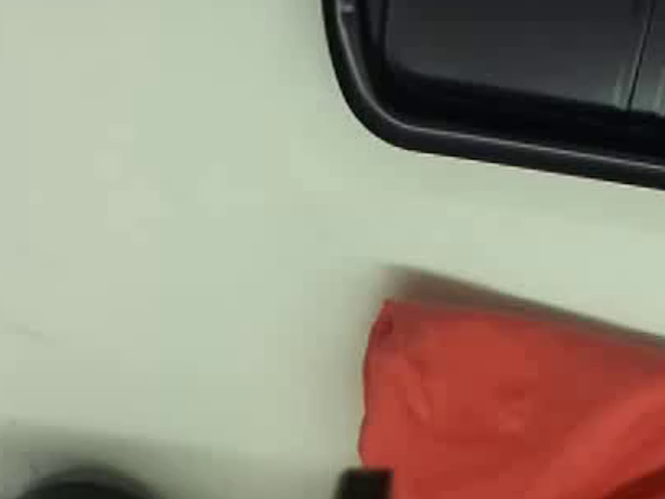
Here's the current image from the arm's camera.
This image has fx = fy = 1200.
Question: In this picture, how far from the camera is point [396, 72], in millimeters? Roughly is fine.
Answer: approximately 505 mm

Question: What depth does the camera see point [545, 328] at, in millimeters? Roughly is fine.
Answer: approximately 543 mm

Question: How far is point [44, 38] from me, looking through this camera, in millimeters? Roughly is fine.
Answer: approximately 533 mm

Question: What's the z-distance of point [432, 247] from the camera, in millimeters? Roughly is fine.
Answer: approximately 546 mm

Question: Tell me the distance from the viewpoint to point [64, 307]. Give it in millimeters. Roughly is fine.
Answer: approximately 586 mm

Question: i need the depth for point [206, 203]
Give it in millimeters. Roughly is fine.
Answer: approximately 554 mm

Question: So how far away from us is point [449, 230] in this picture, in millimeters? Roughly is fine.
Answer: approximately 542 mm

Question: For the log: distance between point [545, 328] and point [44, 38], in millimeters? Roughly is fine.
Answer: approximately 250 mm

